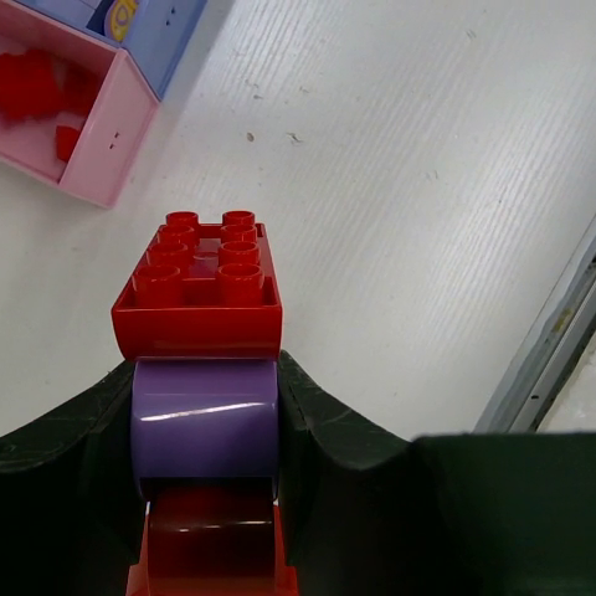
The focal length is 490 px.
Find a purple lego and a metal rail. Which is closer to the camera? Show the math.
Purple lego: pixel (203, 424), depth ≈ 10.1 cm
Metal rail: pixel (563, 323), depth ≈ 29.6 cm
Comparison: 10.1 < 29.6
Closer to the camera: purple lego
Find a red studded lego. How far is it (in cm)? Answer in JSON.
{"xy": [199, 292], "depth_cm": 11.0}
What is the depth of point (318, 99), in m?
0.295
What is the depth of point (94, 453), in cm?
7.9
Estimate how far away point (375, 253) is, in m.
0.298
